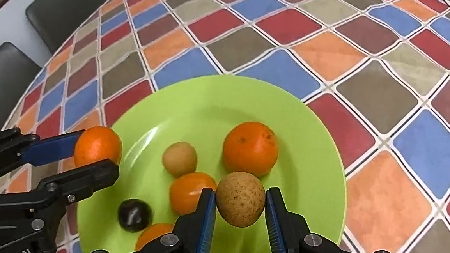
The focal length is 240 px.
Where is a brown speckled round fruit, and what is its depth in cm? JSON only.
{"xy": [241, 199], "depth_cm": 11.1}
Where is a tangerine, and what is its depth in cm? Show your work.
Pixel: (250, 149)
Endpoints: (223, 142), (278, 154)
Size in pixels = sqrt((278 - 223)^2 + (154 - 142)^2) = 56 px
Actual size: about 3.9 cm
Distance from the camera = focal length * actual size / size in pixels = 240 * 3.9 / 56 = 16.7 cm
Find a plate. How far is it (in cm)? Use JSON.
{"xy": [307, 134], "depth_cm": 17.5}
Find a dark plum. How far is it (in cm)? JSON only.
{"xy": [135, 214], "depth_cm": 15.6}
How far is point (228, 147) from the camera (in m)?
0.166
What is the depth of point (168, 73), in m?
0.274
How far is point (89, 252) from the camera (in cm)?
14.8
